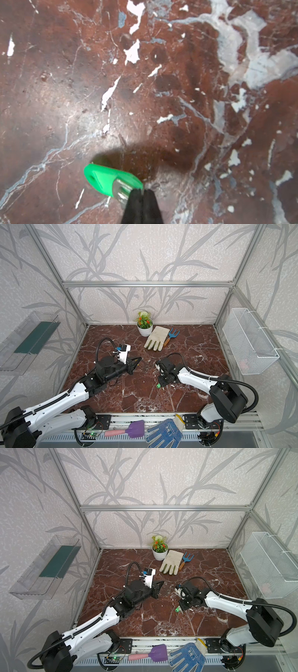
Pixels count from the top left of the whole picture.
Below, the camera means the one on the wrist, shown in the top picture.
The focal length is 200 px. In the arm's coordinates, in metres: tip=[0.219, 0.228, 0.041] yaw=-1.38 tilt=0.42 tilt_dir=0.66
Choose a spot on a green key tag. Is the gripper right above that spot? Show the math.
Green key tag: pixel (104, 178)
Going straight down, the gripper lands at: (148, 163)
Gap right in the image ≈ -0.025 m
Gap up in the image ≈ -0.006 m
Image right, in the arm's axes = (cos(yaw), sin(yaw)) = (cos(-1.38), sin(-1.38)) = (0.190, -0.982)
Image up, in the arm's axes = (-sin(yaw), cos(yaw)) = (0.982, 0.190)
Move = gap right × image right + gap up × image up = -0.025 × (0.190, -0.982) + (-0.006) × (0.982, 0.190) = (-0.011, 0.023) m
Goal = tip + move = (0.219, 0.228) + (-0.011, 0.023) = (0.208, 0.251) m
Length of the move = √((-0.011)² + 0.023²) = 0.025 m
Lined up (within 0.02 m)? 0.025 ≥ 0.02, so no
